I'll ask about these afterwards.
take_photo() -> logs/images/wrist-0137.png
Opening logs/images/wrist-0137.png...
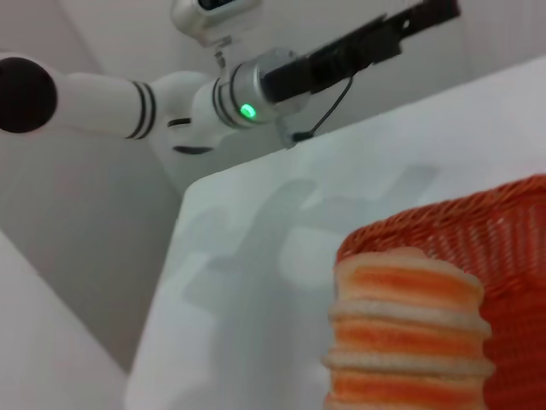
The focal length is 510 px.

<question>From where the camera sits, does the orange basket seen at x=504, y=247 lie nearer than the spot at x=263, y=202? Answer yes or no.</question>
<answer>Yes</answer>
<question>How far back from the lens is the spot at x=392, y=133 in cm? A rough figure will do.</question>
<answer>75</answer>
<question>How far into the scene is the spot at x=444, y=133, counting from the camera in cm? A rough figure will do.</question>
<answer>69</answer>
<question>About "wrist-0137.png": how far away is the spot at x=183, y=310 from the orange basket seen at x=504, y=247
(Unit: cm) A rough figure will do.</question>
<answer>37</answer>
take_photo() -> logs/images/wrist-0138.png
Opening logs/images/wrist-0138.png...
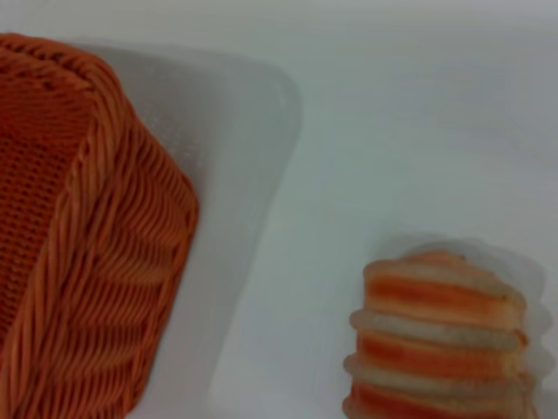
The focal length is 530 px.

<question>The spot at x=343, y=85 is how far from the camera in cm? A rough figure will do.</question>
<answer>29</answer>
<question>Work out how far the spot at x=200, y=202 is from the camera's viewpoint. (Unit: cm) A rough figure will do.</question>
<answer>32</answer>
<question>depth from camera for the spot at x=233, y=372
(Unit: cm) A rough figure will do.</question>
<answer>29</answer>
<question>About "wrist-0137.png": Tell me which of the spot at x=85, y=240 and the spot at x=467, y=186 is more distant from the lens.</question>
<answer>spot at x=85, y=240</answer>
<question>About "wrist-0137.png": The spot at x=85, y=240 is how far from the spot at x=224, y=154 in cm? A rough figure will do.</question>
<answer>33</answer>
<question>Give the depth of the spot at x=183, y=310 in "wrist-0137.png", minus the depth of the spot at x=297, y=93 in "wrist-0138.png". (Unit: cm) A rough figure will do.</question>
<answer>32</answer>
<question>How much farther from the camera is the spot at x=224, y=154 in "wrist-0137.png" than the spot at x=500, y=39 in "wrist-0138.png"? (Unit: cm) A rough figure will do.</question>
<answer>79</answer>
